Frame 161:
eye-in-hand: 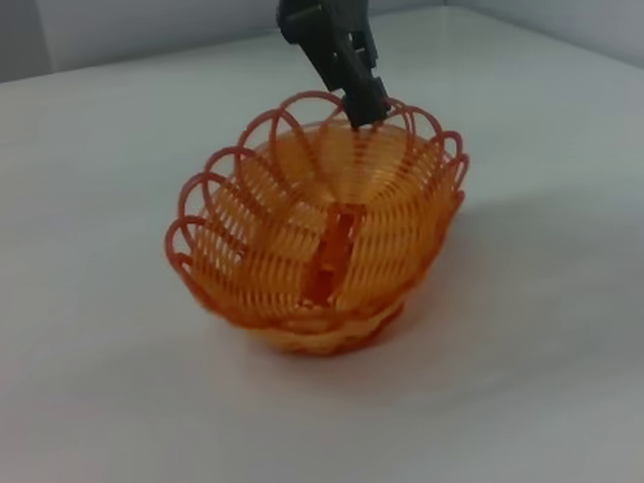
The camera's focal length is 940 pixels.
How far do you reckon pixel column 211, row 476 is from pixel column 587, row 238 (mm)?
235
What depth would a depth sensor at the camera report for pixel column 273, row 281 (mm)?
415
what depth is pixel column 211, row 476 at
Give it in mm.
340
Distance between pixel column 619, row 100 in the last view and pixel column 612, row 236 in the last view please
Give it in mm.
218
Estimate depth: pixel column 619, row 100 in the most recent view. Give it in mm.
658
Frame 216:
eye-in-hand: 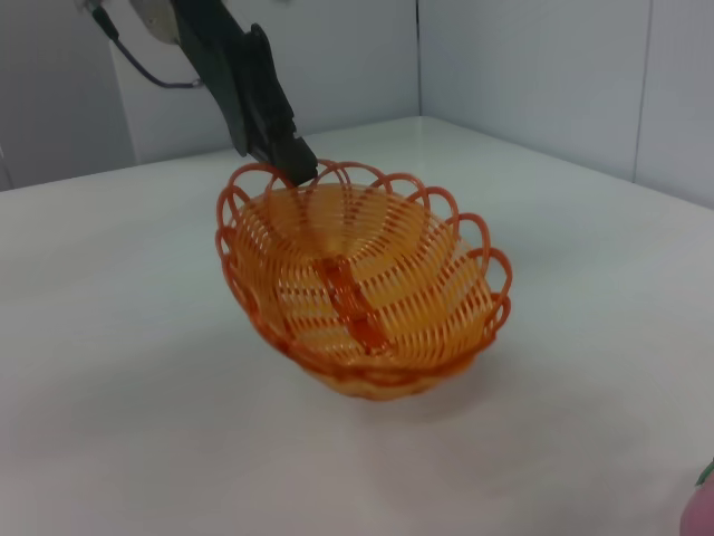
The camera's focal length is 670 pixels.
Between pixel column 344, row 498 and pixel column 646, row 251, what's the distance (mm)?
321
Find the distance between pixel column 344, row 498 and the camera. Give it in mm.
300
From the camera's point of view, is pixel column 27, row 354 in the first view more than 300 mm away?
Yes.
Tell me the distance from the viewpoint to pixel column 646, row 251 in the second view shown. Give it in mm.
506
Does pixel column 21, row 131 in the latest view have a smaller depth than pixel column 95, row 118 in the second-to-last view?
No.
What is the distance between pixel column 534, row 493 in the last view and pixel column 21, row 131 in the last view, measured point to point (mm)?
1152
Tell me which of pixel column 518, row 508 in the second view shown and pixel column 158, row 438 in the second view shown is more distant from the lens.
pixel column 158, row 438 in the second view shown
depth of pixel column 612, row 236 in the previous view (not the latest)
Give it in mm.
473
